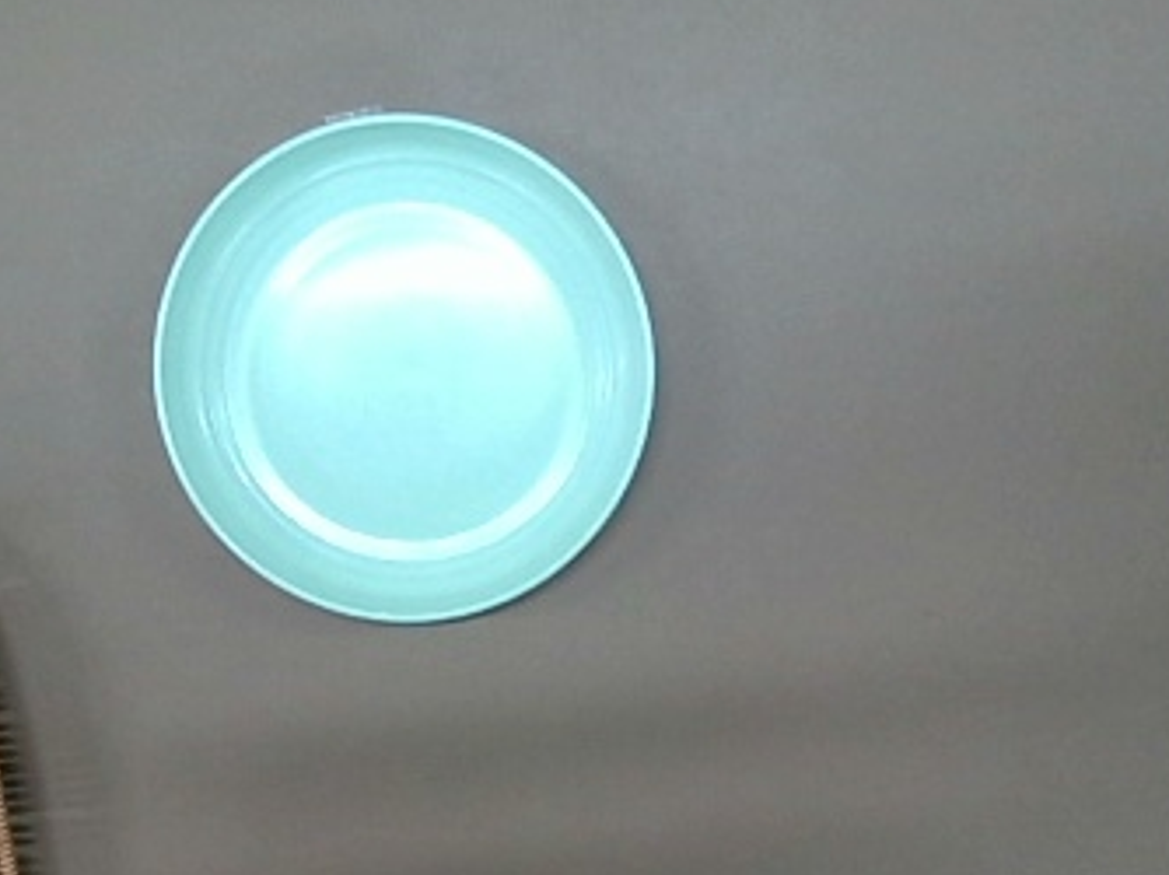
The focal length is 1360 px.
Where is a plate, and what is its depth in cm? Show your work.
Position in the image: (404, 355)
Edge pixels: (404, 117), (404, 621)
Apparent size = 621 − 117 = 504 px
Real size ≈ 19.8 cm
Distance = focal length × real size ÷ apparent size = 1360 × 19.8 ÷ 504 = 53.4 cm
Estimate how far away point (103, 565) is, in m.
0.578
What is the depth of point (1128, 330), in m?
0.547
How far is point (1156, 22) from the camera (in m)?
0.528
